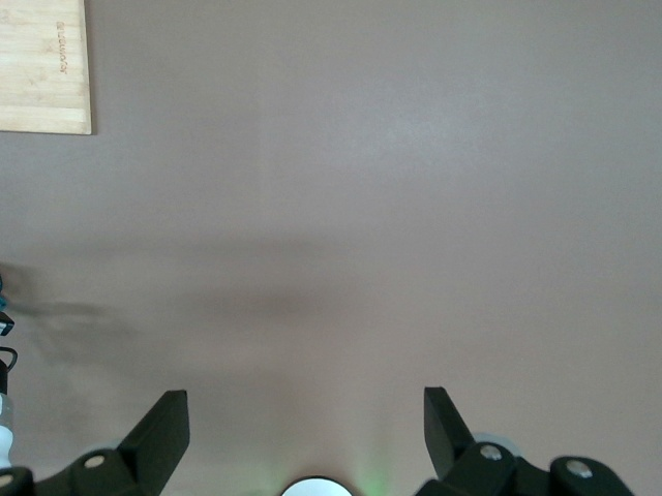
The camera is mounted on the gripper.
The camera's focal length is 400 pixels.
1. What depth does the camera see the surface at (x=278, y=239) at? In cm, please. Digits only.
63.6
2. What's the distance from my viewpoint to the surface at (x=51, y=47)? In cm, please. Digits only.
58.3
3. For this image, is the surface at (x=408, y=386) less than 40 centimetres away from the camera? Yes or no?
no
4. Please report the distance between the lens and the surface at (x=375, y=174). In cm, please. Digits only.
61.2
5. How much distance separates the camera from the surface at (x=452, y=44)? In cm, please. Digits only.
57.5
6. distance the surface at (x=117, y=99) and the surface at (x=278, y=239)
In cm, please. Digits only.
32.3
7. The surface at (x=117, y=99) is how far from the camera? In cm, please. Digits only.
60.3
